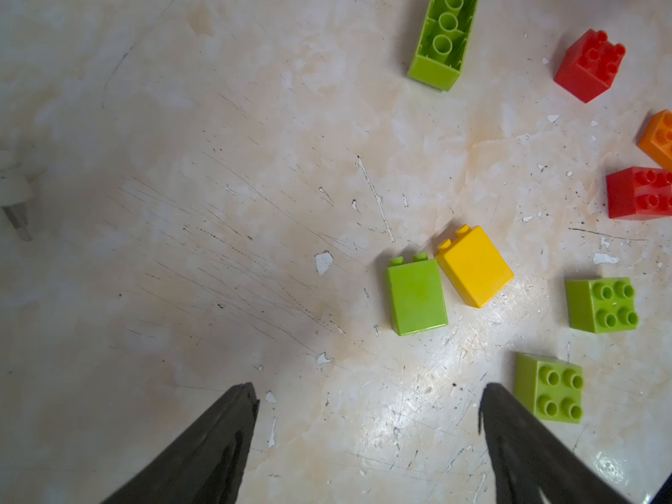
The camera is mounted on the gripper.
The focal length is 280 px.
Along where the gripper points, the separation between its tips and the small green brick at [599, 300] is 3.3in.
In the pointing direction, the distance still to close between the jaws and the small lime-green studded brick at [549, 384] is 2.0in.
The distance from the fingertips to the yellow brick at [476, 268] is 4.4in.
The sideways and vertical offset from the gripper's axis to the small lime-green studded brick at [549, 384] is 4.4in right and 2.3in down.
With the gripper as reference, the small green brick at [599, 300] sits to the right.
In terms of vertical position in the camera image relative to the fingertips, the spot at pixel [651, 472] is further down.
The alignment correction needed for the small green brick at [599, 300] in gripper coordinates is 6.0in right and 1.0in down.
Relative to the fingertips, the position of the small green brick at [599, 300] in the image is higher.
